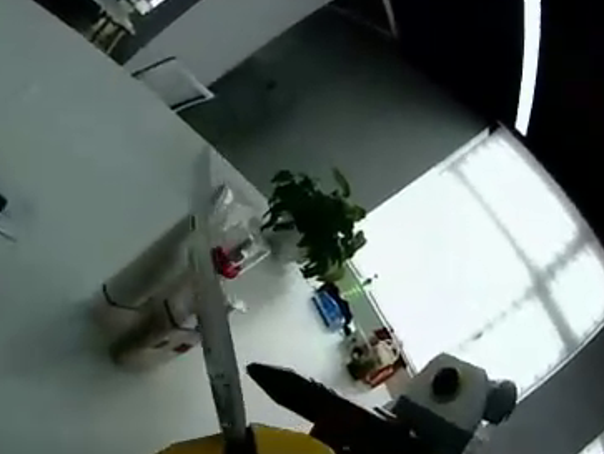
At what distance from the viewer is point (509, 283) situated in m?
2.245

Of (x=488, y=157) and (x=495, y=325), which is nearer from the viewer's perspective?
(x=495, y=325)

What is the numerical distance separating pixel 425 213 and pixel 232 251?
8.471ft

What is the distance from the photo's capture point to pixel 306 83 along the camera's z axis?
3.426 m

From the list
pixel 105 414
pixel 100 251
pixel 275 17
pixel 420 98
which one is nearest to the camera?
pixel 105 414

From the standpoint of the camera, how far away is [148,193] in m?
0.580

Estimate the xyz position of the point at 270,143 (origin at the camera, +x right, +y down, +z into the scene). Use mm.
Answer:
(-280, -797, 3294)

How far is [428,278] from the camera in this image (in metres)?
2.477

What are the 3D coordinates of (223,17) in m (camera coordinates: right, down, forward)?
(-0.551, -1.800, 2.555)

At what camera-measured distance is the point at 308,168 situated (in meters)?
3.075

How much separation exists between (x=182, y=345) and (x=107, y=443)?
4.54 inches

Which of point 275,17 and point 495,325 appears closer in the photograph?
point 495,325

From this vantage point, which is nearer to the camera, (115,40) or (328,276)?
(328,276)

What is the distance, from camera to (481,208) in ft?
8.284

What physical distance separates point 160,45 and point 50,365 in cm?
293.7

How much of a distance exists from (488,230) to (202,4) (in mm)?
2822

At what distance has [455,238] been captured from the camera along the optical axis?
251.8 centimetres

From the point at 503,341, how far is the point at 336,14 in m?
3.822

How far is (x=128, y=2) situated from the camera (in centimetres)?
363.8

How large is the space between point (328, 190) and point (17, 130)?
2690 millimetres

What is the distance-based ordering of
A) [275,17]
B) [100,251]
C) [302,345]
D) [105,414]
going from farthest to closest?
[275,17] → [302,345] → [100,251] → [105,414]

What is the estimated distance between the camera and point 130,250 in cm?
41.6

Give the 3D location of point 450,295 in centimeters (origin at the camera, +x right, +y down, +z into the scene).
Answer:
(110.1, 45.5, 237.4)
